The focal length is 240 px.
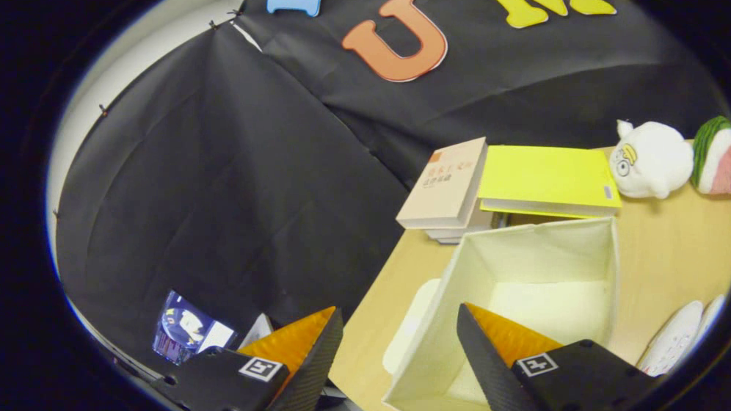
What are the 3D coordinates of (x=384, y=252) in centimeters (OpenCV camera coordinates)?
(7.8, 23.1, 100.7)

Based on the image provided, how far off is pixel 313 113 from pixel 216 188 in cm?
51.0

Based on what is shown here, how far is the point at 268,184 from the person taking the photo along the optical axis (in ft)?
2.831

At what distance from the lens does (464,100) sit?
0.567 m

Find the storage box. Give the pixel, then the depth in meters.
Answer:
(533, 257), 0.258 meters

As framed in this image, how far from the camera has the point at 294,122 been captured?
859 mm

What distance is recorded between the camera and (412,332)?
15.59 inches

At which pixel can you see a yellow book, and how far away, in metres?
[547,181], 0.335 metres

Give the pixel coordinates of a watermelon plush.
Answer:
[719, 155]

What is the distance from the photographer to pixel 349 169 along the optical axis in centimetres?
93.2

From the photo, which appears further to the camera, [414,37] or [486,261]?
[414,37]

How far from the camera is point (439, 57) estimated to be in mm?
497

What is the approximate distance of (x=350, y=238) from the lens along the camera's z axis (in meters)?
0.965

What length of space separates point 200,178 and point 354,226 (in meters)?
0.686

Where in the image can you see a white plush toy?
[649, 158]

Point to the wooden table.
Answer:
(665, 257)

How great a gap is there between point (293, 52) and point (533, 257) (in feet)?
3.485

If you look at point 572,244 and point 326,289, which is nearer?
point 572,244

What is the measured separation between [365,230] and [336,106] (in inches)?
23.02

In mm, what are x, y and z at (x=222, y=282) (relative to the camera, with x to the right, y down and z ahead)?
(-605, 348, 795)

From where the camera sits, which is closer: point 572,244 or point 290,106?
point 572,244

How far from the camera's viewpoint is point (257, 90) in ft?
2.627
